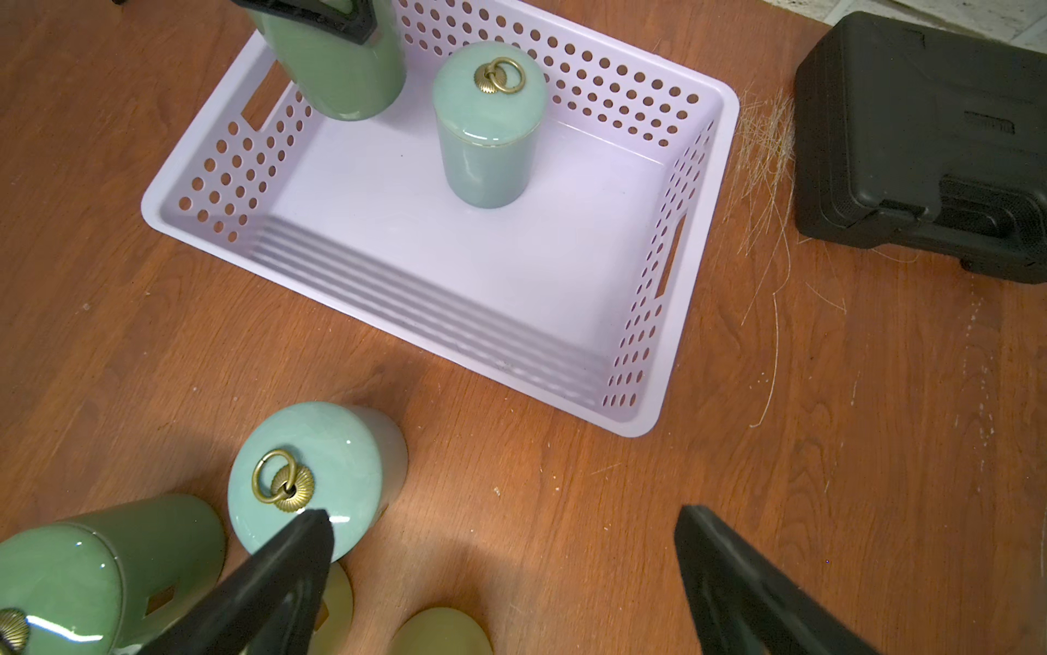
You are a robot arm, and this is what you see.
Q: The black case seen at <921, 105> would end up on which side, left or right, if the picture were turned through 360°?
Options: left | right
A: right
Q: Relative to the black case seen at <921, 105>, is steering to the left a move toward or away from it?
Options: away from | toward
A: away from
